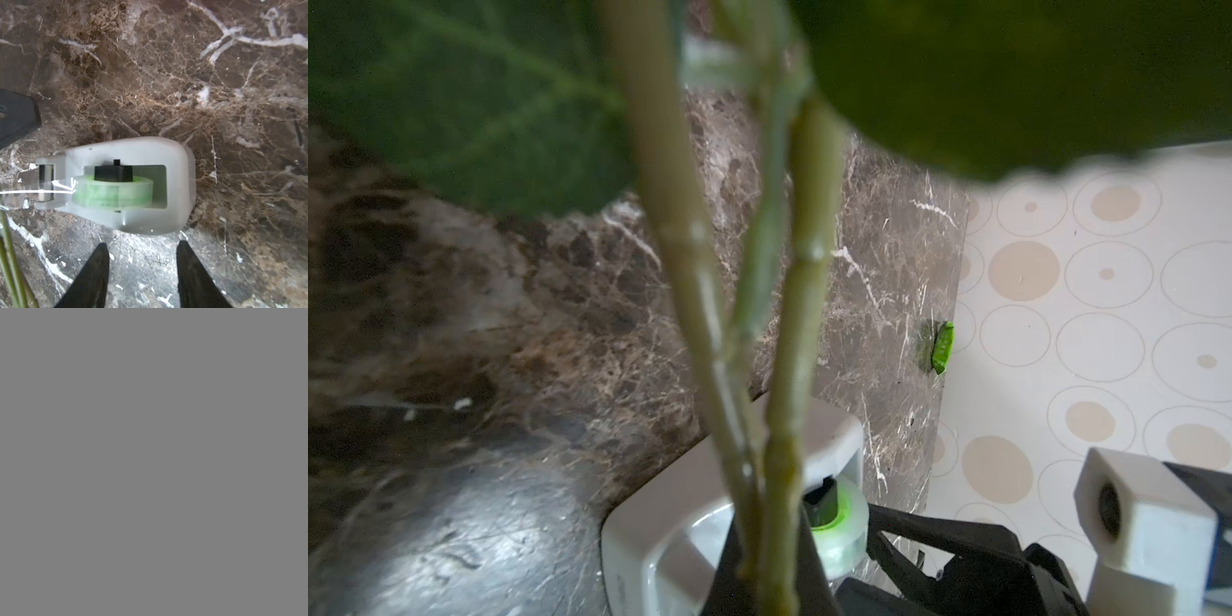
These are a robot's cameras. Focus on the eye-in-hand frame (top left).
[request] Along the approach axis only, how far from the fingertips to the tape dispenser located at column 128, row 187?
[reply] About 15 millimetres, forward only.
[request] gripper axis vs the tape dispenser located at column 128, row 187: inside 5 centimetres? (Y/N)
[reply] Y.
